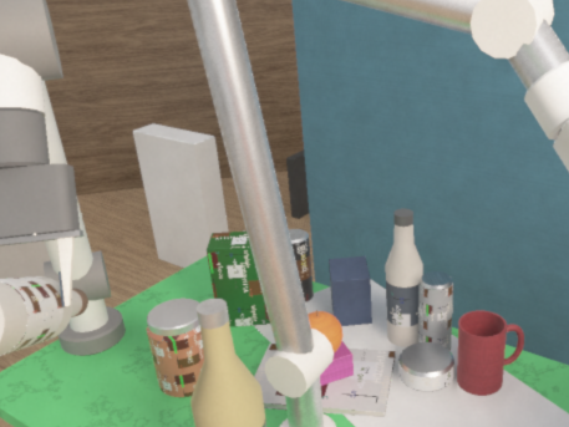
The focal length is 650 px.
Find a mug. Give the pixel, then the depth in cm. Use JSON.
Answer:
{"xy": [483, 351], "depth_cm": 89.7}

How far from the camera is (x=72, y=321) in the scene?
3.722ft

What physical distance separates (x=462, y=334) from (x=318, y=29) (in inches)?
32.42

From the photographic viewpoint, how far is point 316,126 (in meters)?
1.572

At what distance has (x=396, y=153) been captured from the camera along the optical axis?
4.751 feet

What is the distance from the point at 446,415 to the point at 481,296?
586 millimetres

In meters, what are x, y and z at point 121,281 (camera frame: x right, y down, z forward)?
(-0.679, 0.291, 2.851)

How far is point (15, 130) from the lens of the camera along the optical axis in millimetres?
592

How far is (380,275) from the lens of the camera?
5.308 ft

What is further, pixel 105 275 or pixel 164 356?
pixel 105 275

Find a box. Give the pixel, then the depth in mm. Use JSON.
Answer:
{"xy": [237, 278], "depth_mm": 1123}

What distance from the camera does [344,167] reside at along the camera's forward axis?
156.4cm

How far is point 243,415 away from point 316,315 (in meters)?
0.292

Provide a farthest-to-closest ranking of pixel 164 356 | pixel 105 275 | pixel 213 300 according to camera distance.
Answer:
pixel 105 275 → pixel 164 356 → pixel 213 300

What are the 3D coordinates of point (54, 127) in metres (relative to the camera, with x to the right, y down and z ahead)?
(-0.316, -0.118, 0.958)

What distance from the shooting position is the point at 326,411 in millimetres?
938

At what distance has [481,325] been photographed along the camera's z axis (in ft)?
3.135

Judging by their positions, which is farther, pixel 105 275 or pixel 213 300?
pixel 105 275

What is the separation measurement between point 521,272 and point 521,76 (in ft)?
2.817
